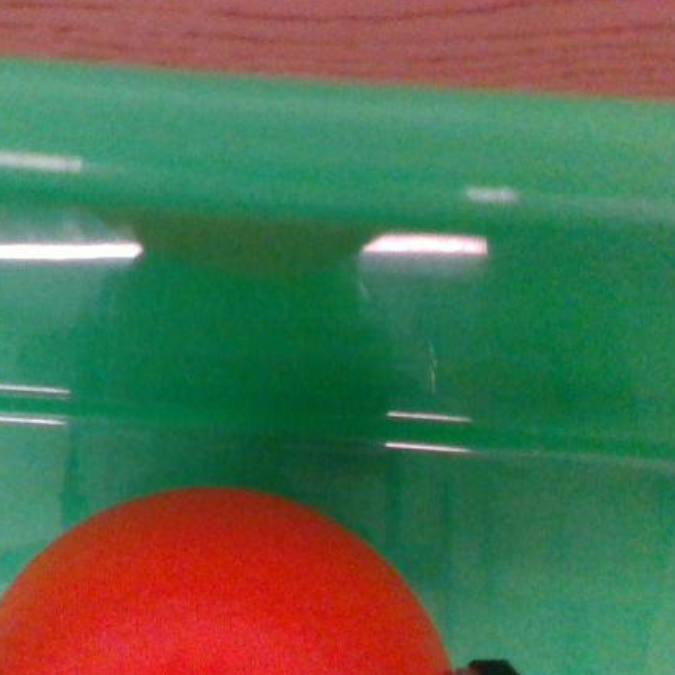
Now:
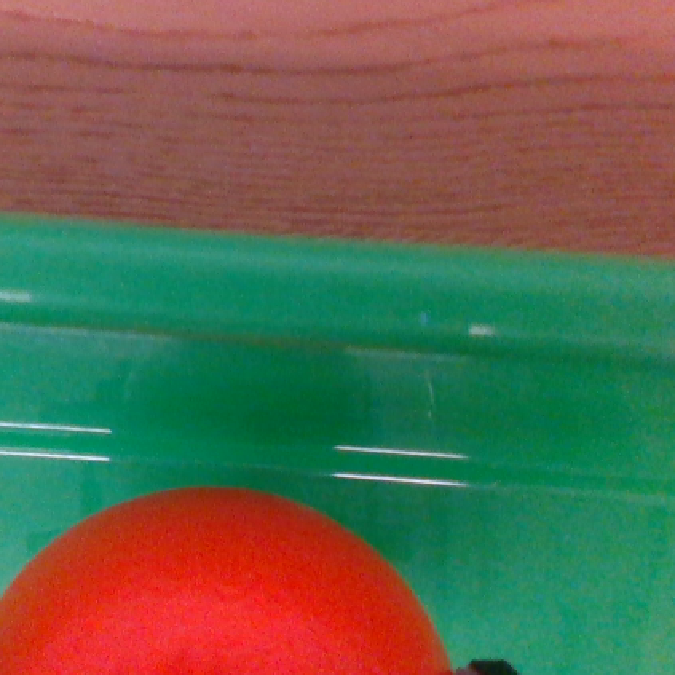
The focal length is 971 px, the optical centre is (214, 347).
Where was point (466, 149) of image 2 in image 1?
[501, 73]
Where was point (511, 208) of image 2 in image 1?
hidden
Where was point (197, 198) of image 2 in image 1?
hidden
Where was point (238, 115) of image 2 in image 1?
[243, 35]
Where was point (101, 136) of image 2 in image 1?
[88, 59]
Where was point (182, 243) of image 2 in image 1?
[182, 88]
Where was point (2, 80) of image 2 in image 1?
out of view
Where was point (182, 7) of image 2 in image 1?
out of view
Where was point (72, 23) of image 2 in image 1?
out of view
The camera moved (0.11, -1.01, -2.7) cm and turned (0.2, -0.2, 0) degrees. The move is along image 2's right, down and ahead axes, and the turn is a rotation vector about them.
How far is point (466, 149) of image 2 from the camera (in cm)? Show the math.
Same point in image 1: (501, 73)
Lens distortion: small
Corrected for the turn = (501, 73) rotated by (-0.2, 0.2, 0) degrees = (504, 76)
Shift in y = 76 - 149 = -73 px
Pixels from centre = 76 - 347 = -271 px
Depth = (focal length * move down - pixels from centre * move ahead) / shift = (971 * (-1.01) - (-271) * (-2.7)) / (-73) = (-980.71 - 731.7) / (-73) = -1712.41 / (-73) = 23.5 cm
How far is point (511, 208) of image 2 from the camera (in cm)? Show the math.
Same point in image 1: hidden, so can't triangulate
Depth by eye ~ 24.0 cm
